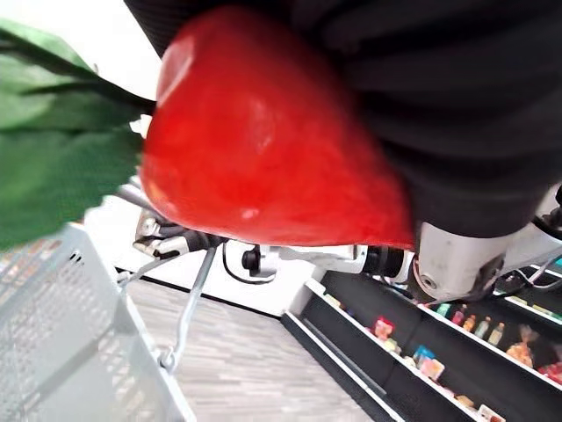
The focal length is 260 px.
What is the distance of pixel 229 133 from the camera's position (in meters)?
0.064

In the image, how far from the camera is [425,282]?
0.381 ft

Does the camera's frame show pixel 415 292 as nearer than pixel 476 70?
No

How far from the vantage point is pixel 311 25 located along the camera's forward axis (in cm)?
5.6

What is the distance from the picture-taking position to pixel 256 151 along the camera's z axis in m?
0.065

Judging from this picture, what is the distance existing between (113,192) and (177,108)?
0.030 meters

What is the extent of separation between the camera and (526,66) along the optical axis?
0.132ft

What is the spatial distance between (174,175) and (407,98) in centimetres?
5.7

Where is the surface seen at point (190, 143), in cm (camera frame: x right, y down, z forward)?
(-2.4, -1.8, 6.5)

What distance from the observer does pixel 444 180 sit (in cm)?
6.2

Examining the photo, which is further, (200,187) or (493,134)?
(200,187)

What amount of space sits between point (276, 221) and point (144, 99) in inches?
1.83

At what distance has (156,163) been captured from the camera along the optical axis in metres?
0.066

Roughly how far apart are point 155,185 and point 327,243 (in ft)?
0.184

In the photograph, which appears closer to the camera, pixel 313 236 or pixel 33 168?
pixel 33 168

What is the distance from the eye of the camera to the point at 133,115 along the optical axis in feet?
0.221

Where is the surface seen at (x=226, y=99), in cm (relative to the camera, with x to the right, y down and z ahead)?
(-1.4, -2.7, 6.0)
